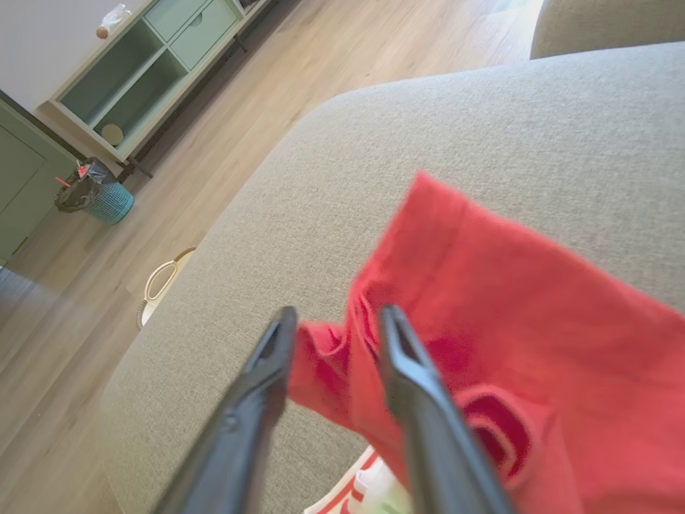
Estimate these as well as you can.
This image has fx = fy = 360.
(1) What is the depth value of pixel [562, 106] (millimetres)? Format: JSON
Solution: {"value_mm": 230}
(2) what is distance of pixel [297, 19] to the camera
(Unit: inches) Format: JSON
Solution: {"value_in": 78.3}
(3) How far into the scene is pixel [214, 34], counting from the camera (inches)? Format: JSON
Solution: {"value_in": 74.2}
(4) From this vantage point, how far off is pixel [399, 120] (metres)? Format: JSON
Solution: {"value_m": 0.317}
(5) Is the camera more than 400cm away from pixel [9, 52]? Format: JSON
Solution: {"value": false}
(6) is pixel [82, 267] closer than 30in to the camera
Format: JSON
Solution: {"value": false}
